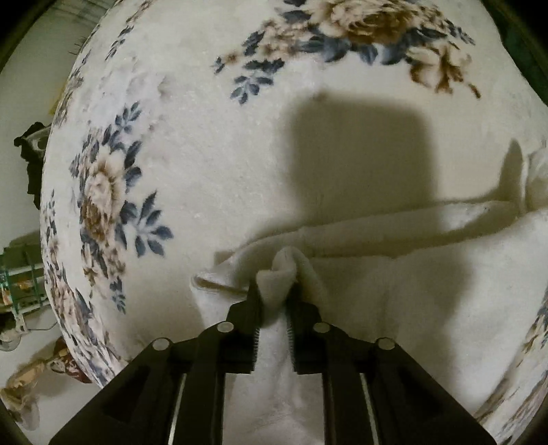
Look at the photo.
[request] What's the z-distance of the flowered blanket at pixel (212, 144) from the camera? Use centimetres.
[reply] 12 centimetres
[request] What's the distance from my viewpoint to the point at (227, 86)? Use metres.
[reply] 0.12 metres
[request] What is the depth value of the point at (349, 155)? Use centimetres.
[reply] 10 centimetres
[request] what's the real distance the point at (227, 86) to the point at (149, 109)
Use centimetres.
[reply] 8 centimetres
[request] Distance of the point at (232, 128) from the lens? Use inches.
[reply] 5 inches
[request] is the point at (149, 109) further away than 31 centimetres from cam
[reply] no
